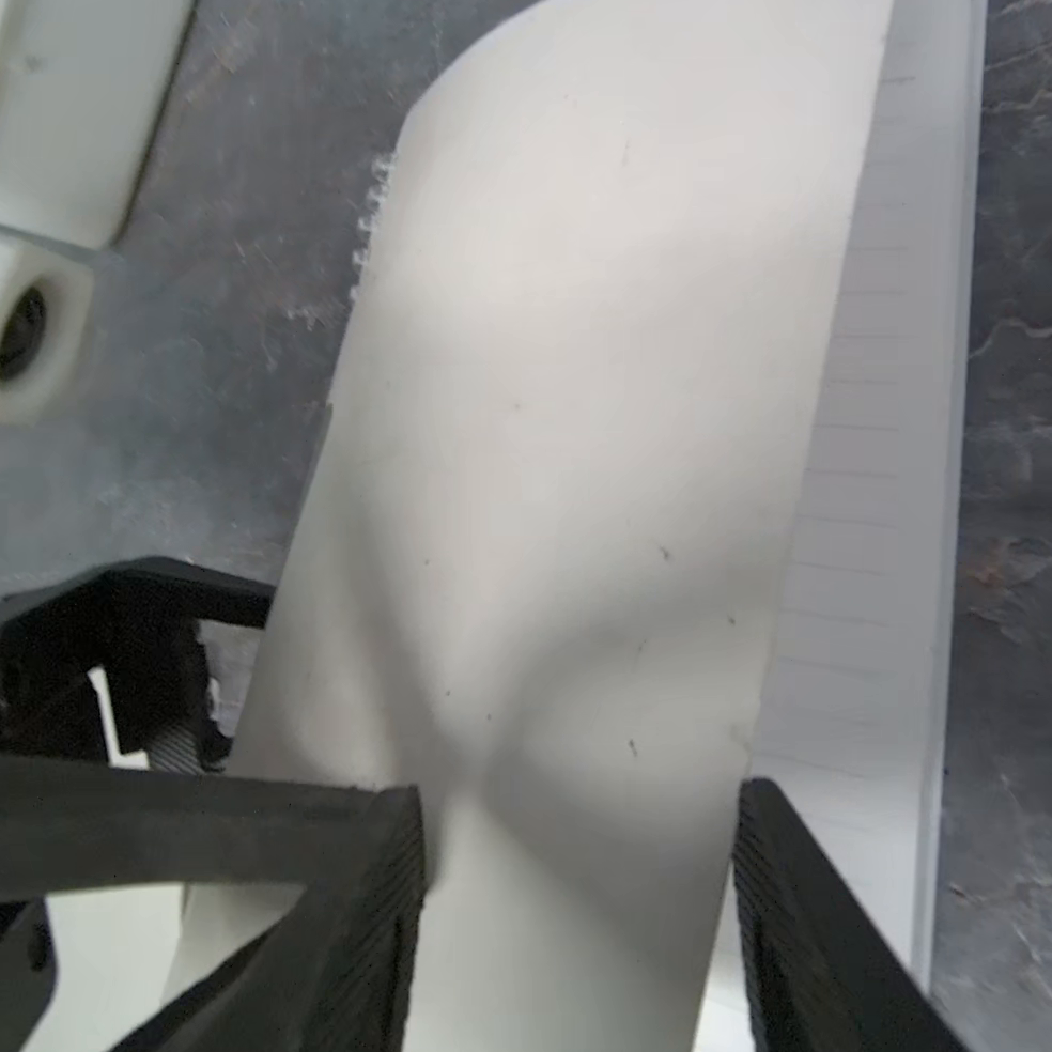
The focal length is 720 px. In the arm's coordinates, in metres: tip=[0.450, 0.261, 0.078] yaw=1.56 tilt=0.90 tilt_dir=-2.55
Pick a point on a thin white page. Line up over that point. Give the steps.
Thin white page: pixel (850, 732)
Spot straight below the gripper: (762, 773)
Offset right in the image ≈ 0.019 m
Offset up in the image ≈ 0.009 m
Image right, in the arm's axes = (cos(yaw), sin(yaw)) = (cos(1.56), sin(1.56)) = (0.011, 1.000)
Image up, in the arm's axes = (-sin(yaw), cos(yaw)) = (-1.000, 0.011)
Move = offset right · image right + offset up · image up = 0.019 · (0.011, 1.000) + 0.009 · (-1.000, 0.011) = (-0.009, 0.019) m
Goal = tip + move = (0.450, 0.261) + (-0.009, 0.019) = (0.441, 0.280) m
Distance to move = √((-0.009)² + 0.019²) = 0.021 m
Lined up before moving (within 0.02 m)? 0.021 ≥ 0.02, so no
